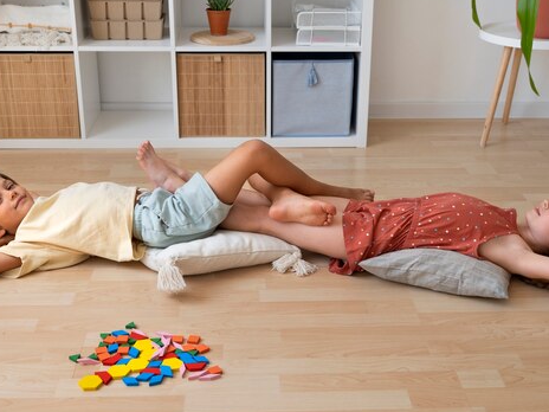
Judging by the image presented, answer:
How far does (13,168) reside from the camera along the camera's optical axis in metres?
2.78

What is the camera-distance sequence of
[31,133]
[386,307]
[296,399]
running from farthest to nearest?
1. [31,133]
2. [386,307]
3. [296,399]

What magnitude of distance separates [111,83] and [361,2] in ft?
3.56

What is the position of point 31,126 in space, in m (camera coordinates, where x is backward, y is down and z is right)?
(-2.95, -0.30, -0.91)

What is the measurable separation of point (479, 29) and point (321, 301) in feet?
5.03

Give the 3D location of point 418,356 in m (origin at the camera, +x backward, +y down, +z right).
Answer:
(-1.72, 0.33, 0.31)

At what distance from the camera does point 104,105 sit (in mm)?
3296

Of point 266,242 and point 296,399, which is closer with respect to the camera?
point 296,399

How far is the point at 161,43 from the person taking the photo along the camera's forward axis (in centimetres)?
292

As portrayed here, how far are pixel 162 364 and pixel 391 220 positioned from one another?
0.72 meters

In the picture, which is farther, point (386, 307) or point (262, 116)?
point (262, 116)

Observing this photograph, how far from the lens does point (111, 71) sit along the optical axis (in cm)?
324

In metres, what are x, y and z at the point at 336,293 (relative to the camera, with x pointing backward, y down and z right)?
(-1.98, 0.22, 0.16)

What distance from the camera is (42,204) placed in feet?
6.78

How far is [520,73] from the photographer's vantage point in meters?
3.32

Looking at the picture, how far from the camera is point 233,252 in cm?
205

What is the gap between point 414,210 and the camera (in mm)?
2057

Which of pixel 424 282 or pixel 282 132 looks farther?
pixel 282 132

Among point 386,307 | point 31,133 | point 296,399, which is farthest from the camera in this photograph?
point 31,133

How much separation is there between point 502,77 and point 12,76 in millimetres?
1798

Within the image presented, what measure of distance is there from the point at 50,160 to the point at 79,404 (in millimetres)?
1471

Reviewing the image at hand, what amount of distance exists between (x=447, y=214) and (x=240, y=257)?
544 millimetres

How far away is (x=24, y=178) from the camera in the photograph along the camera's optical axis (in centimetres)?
269
